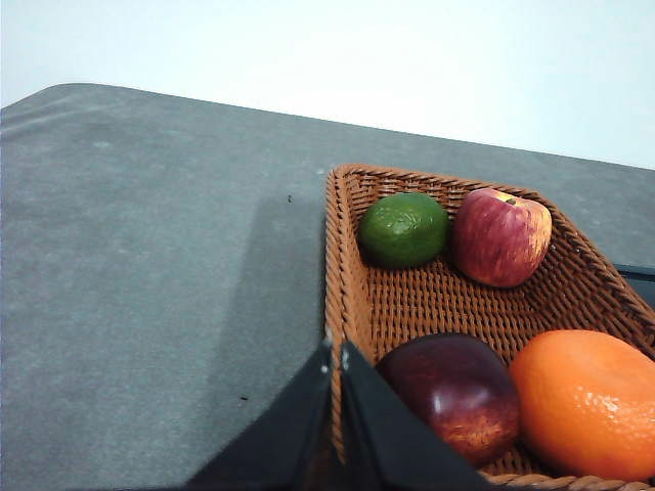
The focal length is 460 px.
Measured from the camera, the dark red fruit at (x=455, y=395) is 194 millimeters away.
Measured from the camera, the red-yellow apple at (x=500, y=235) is 332 millimeters away.
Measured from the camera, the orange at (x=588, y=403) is 204 millimeters away.
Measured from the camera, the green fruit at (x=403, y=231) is 336 millimeters away.
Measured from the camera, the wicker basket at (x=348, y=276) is 256 millimeters away.
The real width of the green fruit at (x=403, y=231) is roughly 71 millimeters.
